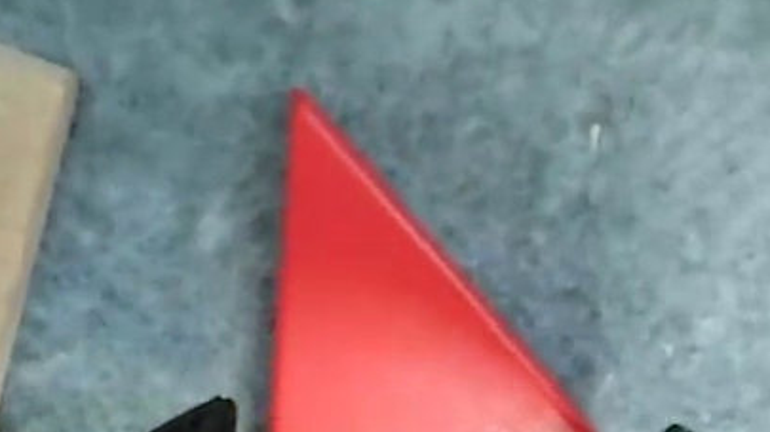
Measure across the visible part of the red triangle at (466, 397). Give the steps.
Real size ≈ 4.3 cm
Endpoints: (274, 385), (574, 405)
Apparent size = sqrt((574 - 274)^2 + (405 - 385)^2) = 301 px
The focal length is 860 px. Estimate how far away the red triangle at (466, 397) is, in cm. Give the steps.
Distance from the camera = focal length * real size / apparent size = 860 * 4.3 / 301 = 12.3 cm
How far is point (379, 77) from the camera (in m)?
0.113
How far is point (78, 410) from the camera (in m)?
0.133
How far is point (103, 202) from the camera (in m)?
0.120
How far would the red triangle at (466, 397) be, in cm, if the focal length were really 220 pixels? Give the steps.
Distance from the camera = focal length * real size / apparent size = 220 * 4.3 / 301 = 3.1 cm
